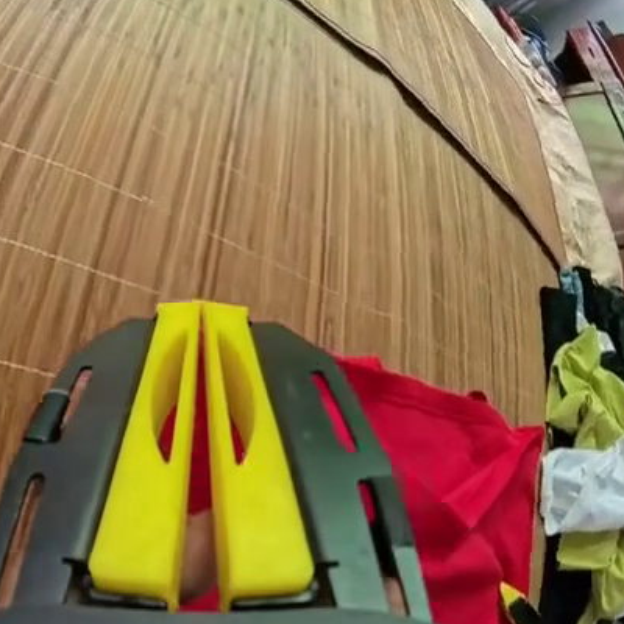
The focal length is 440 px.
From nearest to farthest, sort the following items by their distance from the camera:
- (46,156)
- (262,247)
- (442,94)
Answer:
1. (46,156)
2. (262,247)
3. (442,94)

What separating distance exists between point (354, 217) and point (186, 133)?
244 mm

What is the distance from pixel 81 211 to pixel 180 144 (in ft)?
0.421

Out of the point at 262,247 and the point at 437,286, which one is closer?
the point at 262,247

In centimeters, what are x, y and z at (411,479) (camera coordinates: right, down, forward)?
(12.6, 19.9, 51.4)

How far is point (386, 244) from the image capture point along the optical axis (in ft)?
1.952

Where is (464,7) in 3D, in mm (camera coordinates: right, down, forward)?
(646, -1132, 1435)

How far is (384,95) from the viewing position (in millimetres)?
706

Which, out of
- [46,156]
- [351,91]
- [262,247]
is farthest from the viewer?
[351,91]

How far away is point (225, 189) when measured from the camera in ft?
1.370

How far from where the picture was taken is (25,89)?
284mm

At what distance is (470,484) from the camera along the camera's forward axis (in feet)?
2.065

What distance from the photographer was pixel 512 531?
0.710 metres

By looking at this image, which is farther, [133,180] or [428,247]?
[428,247]

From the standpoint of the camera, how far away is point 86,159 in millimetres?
315

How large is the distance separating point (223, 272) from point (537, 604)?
1032 mm

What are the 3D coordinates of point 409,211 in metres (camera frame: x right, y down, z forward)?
(0.151, -0.150, 0.664)

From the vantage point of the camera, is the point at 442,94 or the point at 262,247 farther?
the point at 442,94

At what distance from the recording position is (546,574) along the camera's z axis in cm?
87.3

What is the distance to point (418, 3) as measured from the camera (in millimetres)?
1034

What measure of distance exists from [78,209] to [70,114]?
0.091 meters

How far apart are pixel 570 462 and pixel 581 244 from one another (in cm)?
97.7

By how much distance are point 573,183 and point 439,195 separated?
139.6cm
